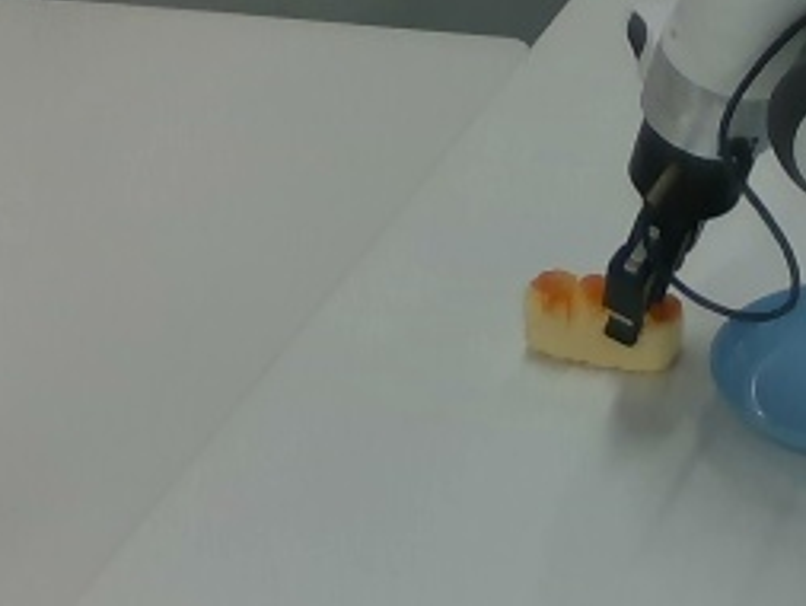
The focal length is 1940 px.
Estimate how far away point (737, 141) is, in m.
1.145
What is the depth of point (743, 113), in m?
1.130
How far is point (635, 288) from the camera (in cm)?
121.7
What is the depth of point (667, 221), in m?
1.205
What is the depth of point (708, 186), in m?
1.181
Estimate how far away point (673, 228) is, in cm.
121.4
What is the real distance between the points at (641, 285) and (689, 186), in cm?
6.9
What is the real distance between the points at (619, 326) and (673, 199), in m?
0.122
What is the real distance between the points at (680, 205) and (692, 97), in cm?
8.4
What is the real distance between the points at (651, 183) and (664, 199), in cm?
1.3
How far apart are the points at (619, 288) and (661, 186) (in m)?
0.073
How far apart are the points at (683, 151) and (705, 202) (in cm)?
3.4
